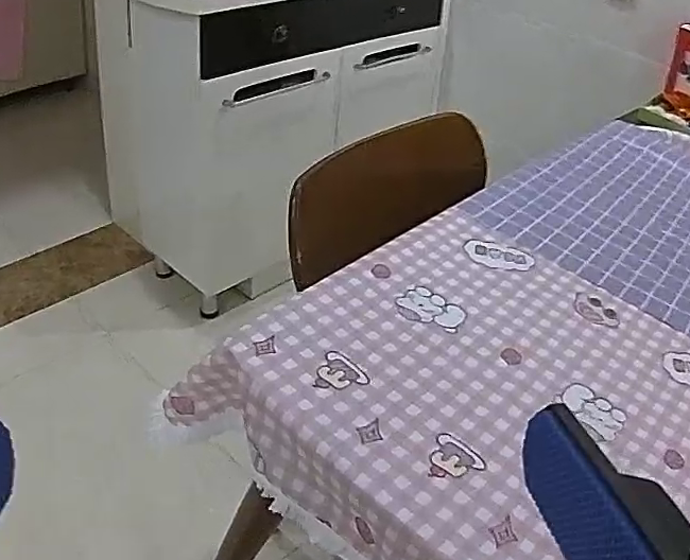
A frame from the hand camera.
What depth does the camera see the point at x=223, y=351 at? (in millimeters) 665
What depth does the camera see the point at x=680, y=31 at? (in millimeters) 1333
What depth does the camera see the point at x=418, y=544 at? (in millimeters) 506
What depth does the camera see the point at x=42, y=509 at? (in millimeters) 1209
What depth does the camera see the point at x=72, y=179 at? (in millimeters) 2312
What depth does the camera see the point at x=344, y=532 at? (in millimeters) 582
